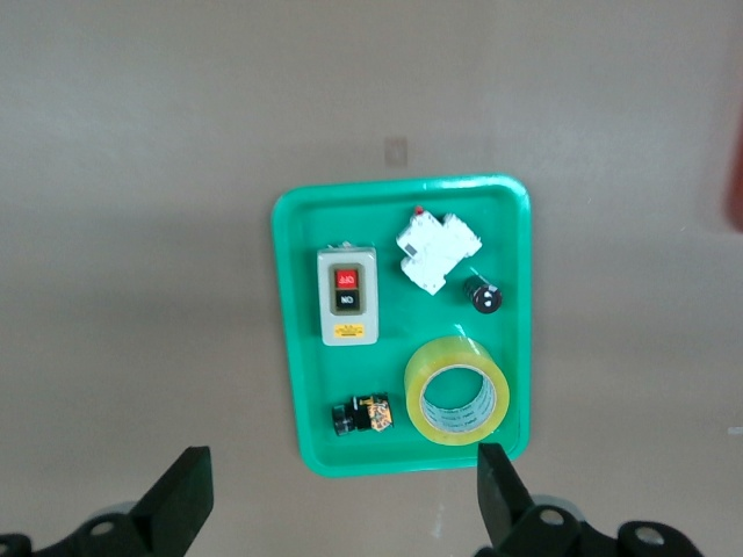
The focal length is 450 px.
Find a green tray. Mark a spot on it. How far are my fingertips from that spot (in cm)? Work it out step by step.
Where the fingertips would meet: at (346, 453), depth ≈ 16.4 cm
Green tray: at (316, 217), depth ≈ 47.7 cm
Ahead = object depth − fingertip depth = 47.7 − 16.4 = 31.3 cm
Right of the fingertips ≈ -5.2 cm
Down from the fingertips ≈ -13.2 cm
Distance = √(ahead² + right² + down²) = √(31.3² + (-5.2)² + (-13.2)²) = 34.4 cm
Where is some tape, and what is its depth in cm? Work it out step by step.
Position in the image: (466, 424)
Edges: (423, 346), (483, 436)
Size in the image = √((483 − 423)² + (436 − 346)²) = 108 px
Actual size ≈ 11.8 cm
Distance = focal length × actual size / size in the image = 450 × 11.8 / 108 = 49.2 cm
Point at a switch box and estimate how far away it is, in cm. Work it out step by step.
Position in the image: (346, 269)
Edges: (346, 246), (350, 345)
Size in the image = √((350 − 346)² + (345 − 246)²) = 99 px
Actual size ≈ 10.0 cm
Distance = focal length × actual size / size in the image = 450 × 10.0 / 99 = 45.5 cm
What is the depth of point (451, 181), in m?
0.452
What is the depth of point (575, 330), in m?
0.514
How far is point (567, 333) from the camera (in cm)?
51.5
